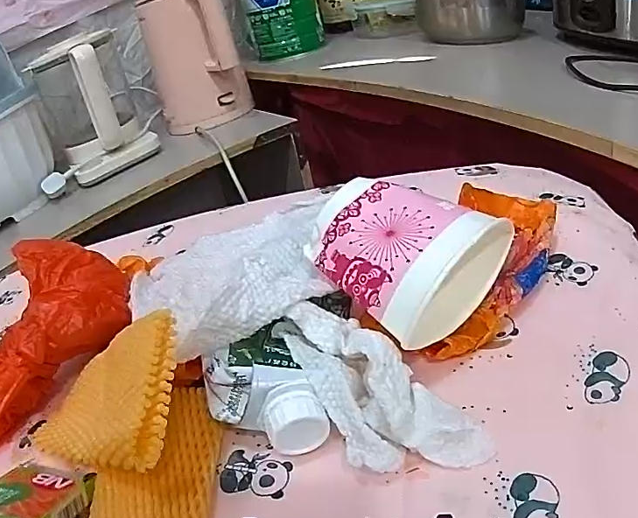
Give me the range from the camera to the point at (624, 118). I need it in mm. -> ~441 millimetres.
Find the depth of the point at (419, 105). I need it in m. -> ~0.626 metres.
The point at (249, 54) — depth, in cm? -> ~94.7 centimetres.
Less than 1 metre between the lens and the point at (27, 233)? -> Yes.
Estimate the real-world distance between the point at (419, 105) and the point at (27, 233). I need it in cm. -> ~53.7 centimetres.
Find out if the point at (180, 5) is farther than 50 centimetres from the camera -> Yes.
